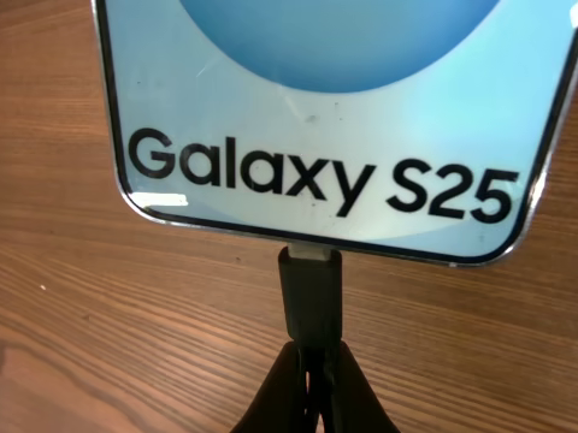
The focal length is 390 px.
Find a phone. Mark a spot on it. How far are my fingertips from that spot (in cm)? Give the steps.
Where the fingertips would meet: at (315, 358), depth ≈ 9.5 cm
Phone: at (340, 124), depth ≈ 5.7 cm
Forward = object depth - fingertip depth = 5.7 - 9.5 = -3.8 cm
Right of the fingertips ≈ 0.4 cm
Down from the fingertips ≈ -4.8 cm
Distance = sqrt(forward^2 + right^2 + down^2) = sqrt((-3.8)^2 + 0.4^2 + (-4.8)^2) = 6.1 cm
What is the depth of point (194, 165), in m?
0.064
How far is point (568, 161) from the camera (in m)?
0.208
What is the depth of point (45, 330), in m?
0.395
